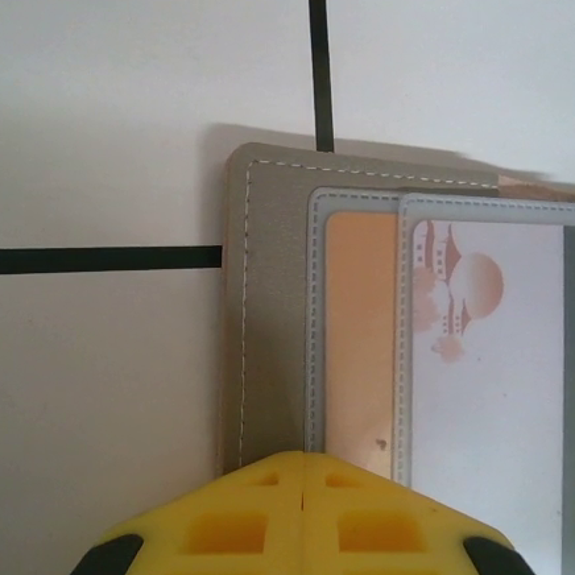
Making a two-panel strip of the white credit card at x=496, y=367 and the peach card at x=359, y=327 arranged as they are in the photo, which panel goes on the right, the peach card at x=359, y=327 or the white credit card at x=496, y=367?
the white credit card
Loading items starting from the right side of the image, is the white credit card at x=496, y=367 loaded before or after the peach card at x=359, y=327?
before
